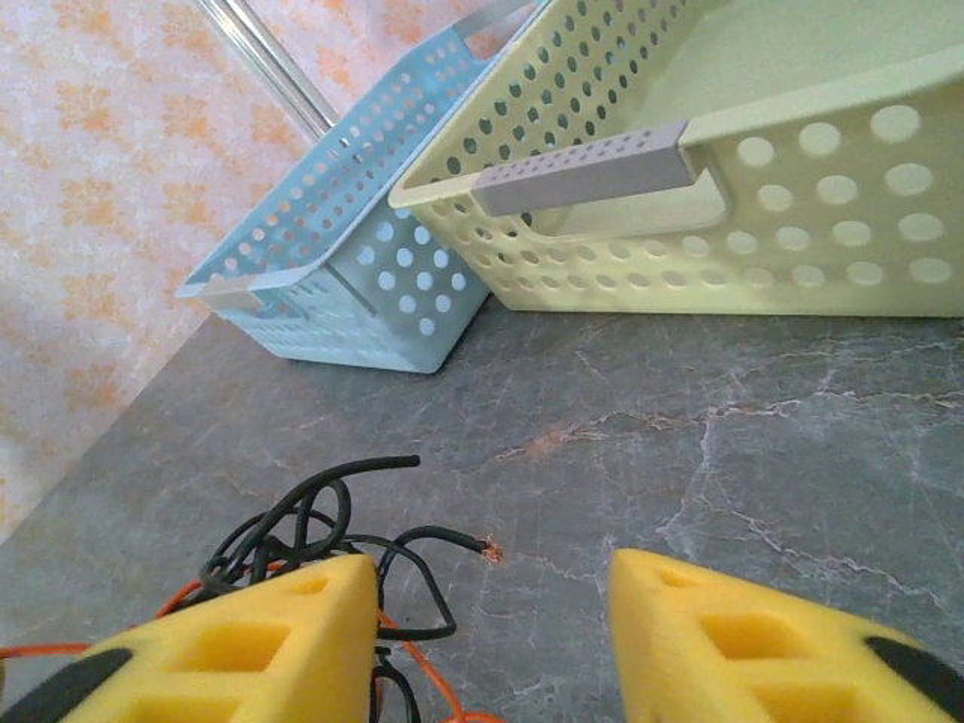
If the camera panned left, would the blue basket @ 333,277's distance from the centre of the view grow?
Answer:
No
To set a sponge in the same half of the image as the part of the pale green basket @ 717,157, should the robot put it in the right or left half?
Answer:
Right
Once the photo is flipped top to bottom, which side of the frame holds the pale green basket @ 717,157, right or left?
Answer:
Right
